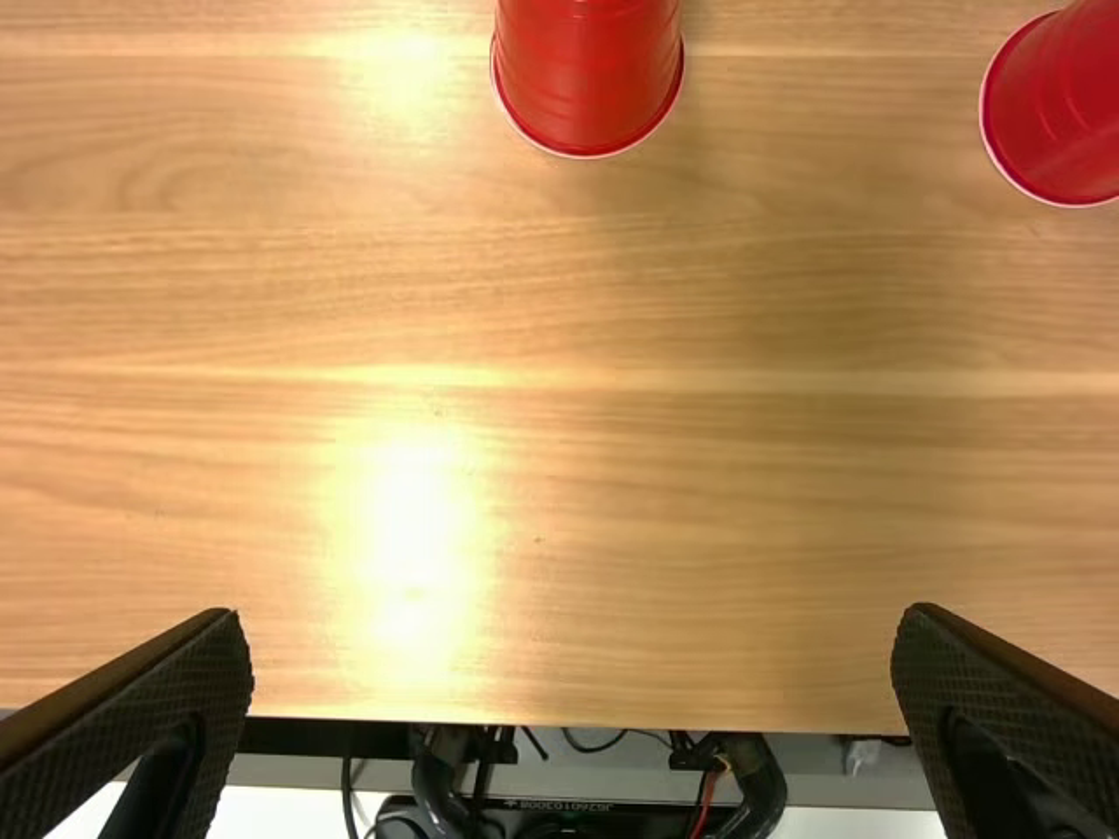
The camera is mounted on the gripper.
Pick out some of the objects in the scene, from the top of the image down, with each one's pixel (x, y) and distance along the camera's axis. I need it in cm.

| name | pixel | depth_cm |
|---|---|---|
| red plastic cup | [574, 77] | 27.3 |
| red plastic cup | [1049, 97] | 29.8 |

